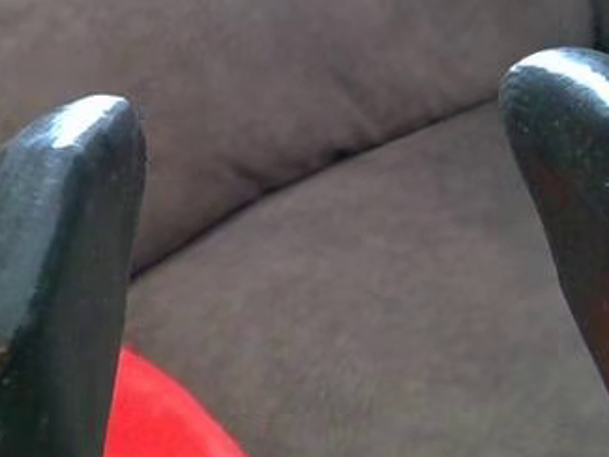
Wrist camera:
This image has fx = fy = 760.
**Question:** From this vantage point, how far off is the surface at (44, 261)?
**Answer:** 2.5 in

**Question:** What's the camera's distance to the surface at (242, 398)?
**Answer:** 14.7 in

**Question:** Please identify which of the surface at (377, 403) and the surface at (319, 238) is nearest the camera.
**Answer:** The surface at (377, 403)

**Question:** Need depth of the surface at (484, 422) from the camera.
**Answer:** 13.3 in

**Question:** Would you say the surface at (606, 162) sits under 1 in away from the camera?
**Answer:** No

**Question:** How distant is the surface at (319, 238) from the surface at (484, 422)?
**Answer:** 6.0 in

**Question:** From where this photo was taken, how far away is the surface at (602, 176)?
**Answer:** 3.1 in

**Question:** In the actual world, the surface at (377, 403) is how far from the surface at (44, 261)?
**Answer:** 12.2 in

